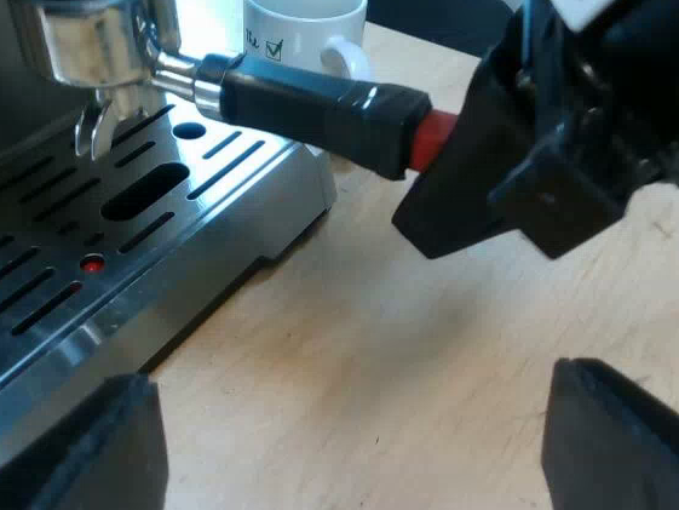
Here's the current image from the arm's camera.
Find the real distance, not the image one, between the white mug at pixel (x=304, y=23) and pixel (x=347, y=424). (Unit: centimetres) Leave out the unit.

24.6

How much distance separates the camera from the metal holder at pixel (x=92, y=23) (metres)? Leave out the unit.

0.258

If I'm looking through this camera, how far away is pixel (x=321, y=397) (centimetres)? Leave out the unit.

35.2

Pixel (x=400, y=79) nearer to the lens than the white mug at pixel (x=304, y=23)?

no

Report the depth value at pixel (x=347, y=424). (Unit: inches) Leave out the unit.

13.5

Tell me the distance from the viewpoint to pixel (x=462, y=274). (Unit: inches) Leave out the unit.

16.9

